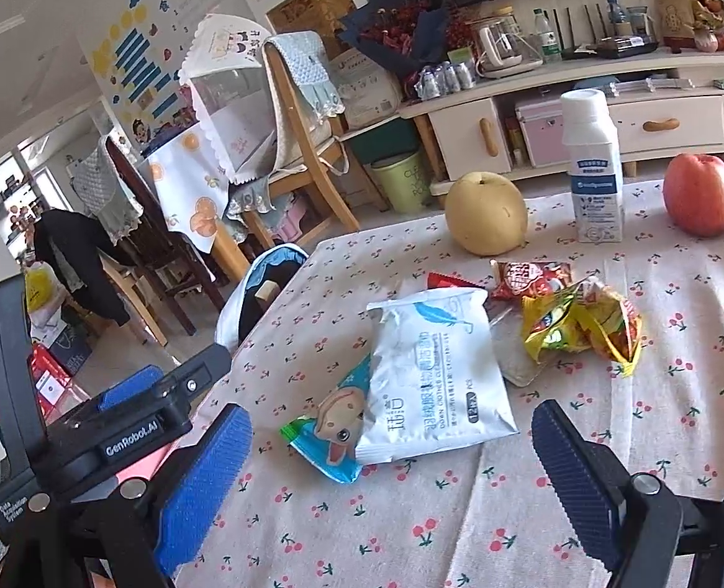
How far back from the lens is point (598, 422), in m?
Point (598, 422) sits about 0.184 m away.

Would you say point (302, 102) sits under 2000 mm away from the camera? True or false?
true

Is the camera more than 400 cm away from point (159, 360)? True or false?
false

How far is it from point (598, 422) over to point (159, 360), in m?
My estimate is 1.965 m.

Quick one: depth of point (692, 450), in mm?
136 mm from the camera.

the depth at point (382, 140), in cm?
I'd estimate 147.6 cm.

